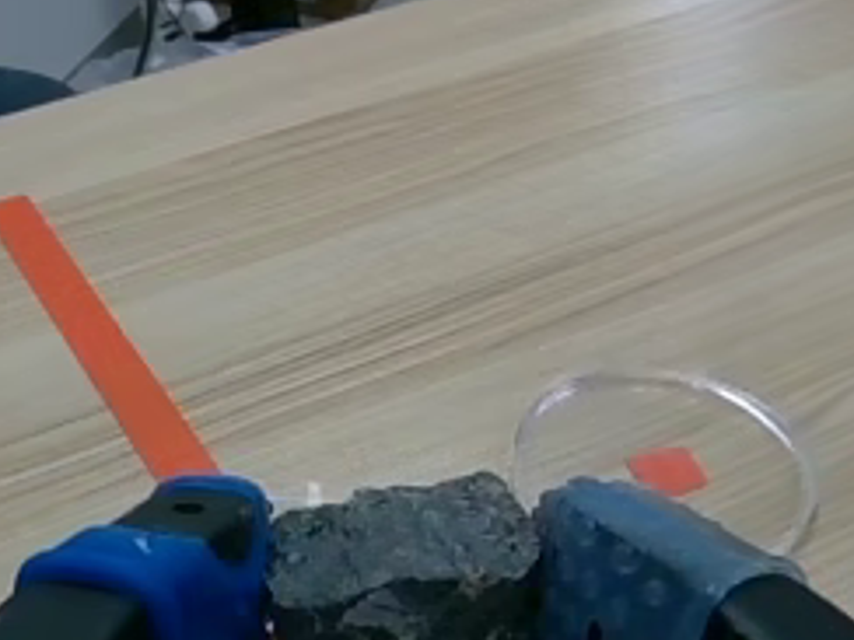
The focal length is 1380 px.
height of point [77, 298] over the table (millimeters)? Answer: It's 0 millimeters up.
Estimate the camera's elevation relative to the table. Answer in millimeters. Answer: The camera is at 302 millimeters.
